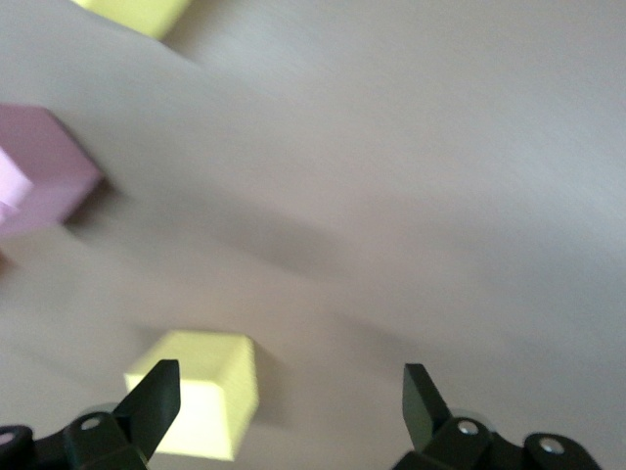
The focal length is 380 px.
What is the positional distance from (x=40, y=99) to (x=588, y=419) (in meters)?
0.447

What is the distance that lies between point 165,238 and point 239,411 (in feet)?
0.447

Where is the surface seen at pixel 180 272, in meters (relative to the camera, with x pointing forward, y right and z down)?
(0.285, -0.102, 0.025)

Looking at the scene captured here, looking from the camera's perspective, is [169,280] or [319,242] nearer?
[319,242]

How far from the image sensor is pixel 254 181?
25.6 centimetres

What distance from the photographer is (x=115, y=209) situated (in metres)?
0.280

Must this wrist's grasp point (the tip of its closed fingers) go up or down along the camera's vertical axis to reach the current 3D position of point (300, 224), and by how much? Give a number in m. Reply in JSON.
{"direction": "up", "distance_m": 0.072}

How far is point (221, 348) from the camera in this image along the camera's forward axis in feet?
0.895

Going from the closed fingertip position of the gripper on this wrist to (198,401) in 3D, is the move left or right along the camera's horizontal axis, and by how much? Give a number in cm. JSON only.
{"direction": "left", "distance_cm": 6.5}

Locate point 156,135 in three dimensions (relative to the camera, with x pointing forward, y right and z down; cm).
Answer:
(26.0, -11.0, -7.1)

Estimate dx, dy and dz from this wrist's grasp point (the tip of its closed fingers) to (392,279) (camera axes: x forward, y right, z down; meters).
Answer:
(0.094, 0.063, -0.035)

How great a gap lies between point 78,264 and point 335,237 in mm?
207

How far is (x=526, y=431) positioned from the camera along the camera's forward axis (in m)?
0.272

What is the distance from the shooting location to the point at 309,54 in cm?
23.0

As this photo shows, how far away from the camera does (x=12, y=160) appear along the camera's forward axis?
22.1 centimetres

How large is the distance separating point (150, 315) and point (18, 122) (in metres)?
0.159

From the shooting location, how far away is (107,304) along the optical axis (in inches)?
11.99

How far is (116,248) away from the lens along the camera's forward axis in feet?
0.948

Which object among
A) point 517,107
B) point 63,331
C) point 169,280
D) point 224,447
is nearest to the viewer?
point 517,107

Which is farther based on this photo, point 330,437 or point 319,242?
point 330,437

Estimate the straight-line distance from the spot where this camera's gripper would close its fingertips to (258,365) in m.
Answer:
0.141

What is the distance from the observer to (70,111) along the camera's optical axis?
266 millimetres

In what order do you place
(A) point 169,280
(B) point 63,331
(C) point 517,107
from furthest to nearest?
(B) point 63,331
(A) point 169,280
(C) point 517,107

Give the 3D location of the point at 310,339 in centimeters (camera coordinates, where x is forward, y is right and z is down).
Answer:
(28.2, -0.4, 7.4)

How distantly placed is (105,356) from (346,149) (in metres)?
0.265

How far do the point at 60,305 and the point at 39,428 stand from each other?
138 mm

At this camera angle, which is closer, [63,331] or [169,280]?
[169,280]
